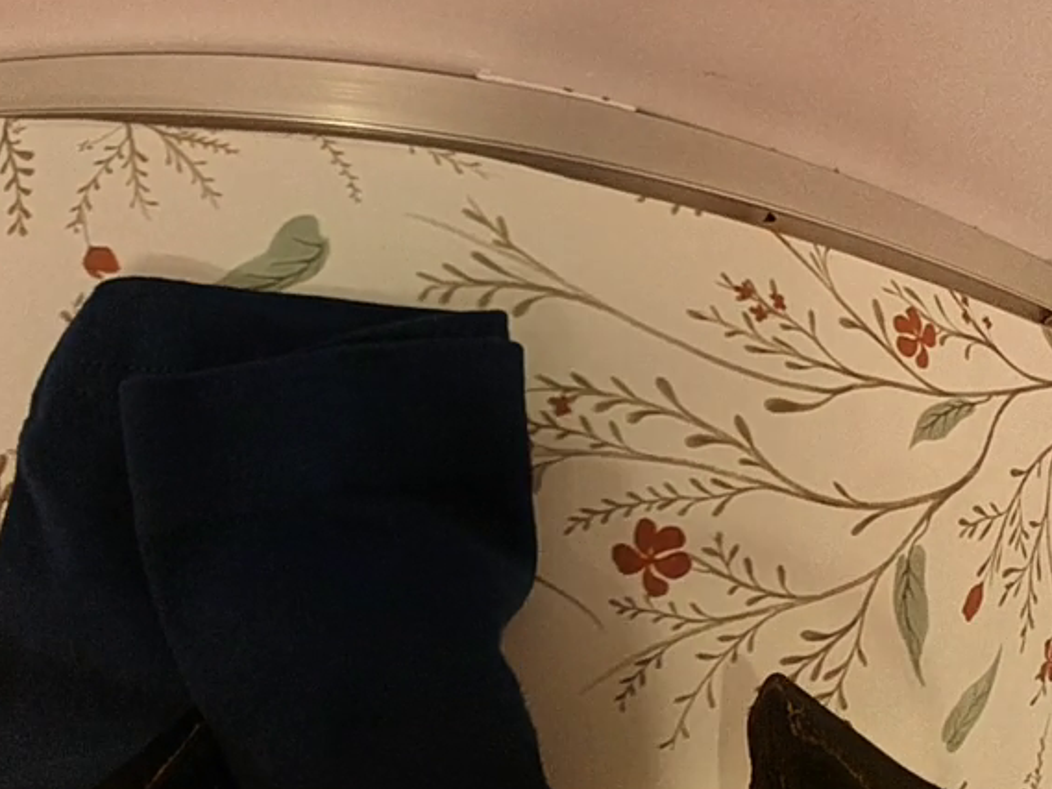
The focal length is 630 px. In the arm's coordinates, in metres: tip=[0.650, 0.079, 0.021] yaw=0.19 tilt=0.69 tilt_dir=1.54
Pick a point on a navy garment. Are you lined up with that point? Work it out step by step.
Navy garment: at (270, 527)
Spot straight below the gripper: (501, 721)
Error right in the picture ≈ -0.037 m
Error up in the picture ≈ 0.032 m
Picture right, in the arm's axes = (cos(yaw), sin(yaw)) = (cos(0.19), sin(0.19)) = (0.982, 0.189)
Picture up, in the arm's axes = (-sin(yaw), cos(yaw)) = (-0.189, 0.982)
Move = error right × picture right + error up × picture up = -0.037 × (0.982, 0.189) + 0.032 × (-0.189, 0.982) = (-0.042, 0.024) m
Goal = tip + move = (0.650, 0.079) + (-0.042, 0.024) = (0.608, 0.103) m
Length of the move = √((-0.042)² + 0.024²) = 0.048 m
Lined up (within 0.02 m)? 0.048 ≥ 0.02, so no
